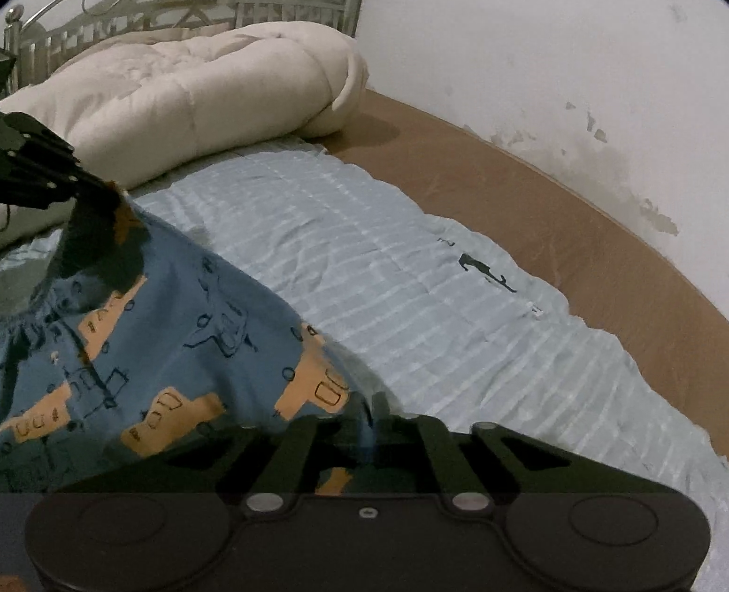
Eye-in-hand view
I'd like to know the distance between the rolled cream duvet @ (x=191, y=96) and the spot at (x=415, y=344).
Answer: Approximately 18.5 inches.
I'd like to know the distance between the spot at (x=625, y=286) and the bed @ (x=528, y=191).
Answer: Approximately 13.8 inches.
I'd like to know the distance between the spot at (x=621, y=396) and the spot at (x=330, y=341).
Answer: Approximately 11.2 inches.
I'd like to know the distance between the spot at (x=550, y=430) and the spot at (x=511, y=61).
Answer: Approximately 46.6 inches.
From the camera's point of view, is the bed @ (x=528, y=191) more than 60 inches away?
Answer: Nope.
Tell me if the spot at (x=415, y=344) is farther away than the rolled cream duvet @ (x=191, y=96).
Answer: Nope.
